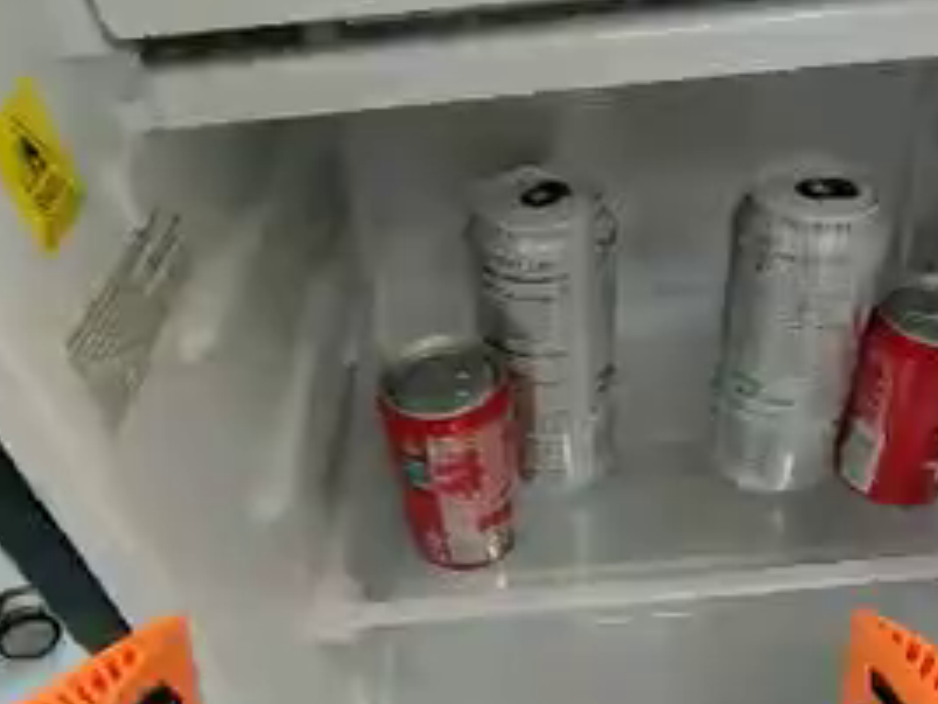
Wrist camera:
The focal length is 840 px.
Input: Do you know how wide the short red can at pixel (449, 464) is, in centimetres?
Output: Just about 5.6 centimetres.
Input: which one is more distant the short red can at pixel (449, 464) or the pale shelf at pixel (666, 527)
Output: The pale shelf lies farther out.
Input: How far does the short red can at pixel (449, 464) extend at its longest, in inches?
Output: I'd put the short red can at pixel (449, 464) at 4.3 inches.
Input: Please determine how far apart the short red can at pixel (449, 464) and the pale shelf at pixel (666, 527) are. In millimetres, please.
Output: Estimated: 129 millimetres.
